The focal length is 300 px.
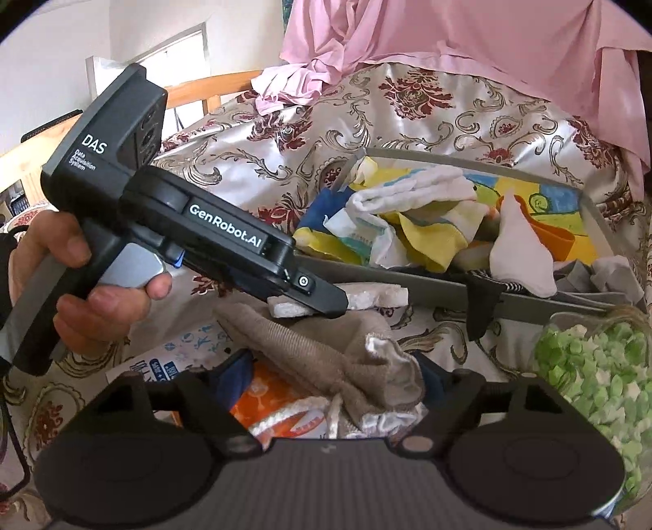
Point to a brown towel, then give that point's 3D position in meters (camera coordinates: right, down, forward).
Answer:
[327, 359], at (-0.001, 0.032, 0.125)

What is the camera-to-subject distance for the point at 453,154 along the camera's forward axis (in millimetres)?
413

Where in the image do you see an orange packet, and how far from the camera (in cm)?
(268, 390), 15.0 cm

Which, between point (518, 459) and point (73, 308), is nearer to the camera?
point (518, 459)

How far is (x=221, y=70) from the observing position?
112.1 centimetres

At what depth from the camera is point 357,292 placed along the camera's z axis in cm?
18.6

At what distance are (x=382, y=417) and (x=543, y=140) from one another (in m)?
0.481

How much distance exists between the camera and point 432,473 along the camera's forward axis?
46 millimetres

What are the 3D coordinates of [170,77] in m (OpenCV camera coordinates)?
(-0.938, -1.215, 1.290)

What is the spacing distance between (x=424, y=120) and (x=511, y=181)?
194 mm

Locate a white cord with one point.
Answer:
[288, 409]

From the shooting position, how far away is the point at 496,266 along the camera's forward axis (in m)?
0.215

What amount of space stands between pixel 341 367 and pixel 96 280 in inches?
5.36

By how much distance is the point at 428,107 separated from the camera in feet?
1.518

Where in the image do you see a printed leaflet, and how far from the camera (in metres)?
[164,359], 0.170 metres

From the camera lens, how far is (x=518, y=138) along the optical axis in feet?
1.207

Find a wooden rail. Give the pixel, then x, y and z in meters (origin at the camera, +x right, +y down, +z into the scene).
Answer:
(195, 91), at (-0.303, -0.433, 0.533)

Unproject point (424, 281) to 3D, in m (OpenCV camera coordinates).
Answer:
(0.072, -0.002, 0.222)

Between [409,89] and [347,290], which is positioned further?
[409,89]

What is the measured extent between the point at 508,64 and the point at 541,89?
112mm

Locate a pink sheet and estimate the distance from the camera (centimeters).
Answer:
[448,52], 51.1 centimeters

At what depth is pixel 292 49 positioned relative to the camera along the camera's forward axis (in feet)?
2.713

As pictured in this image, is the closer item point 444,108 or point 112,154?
point 112,154
